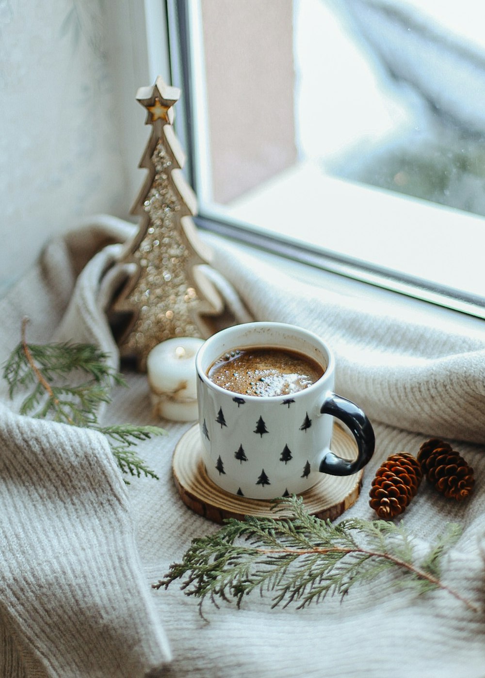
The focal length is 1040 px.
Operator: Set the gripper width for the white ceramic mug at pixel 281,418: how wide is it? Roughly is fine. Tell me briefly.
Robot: 11 cm, roughly.
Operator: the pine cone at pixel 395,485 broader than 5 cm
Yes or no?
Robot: no
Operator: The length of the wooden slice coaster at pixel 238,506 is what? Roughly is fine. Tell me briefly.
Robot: Looks like 12 cm.
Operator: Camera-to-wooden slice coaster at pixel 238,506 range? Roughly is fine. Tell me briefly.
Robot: It's roughly 66 cm from the lens.
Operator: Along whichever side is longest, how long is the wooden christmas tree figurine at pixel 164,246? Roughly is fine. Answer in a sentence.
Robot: I'd put the wooden christmas tree figurine at pixel 164,246 at 22 cm.
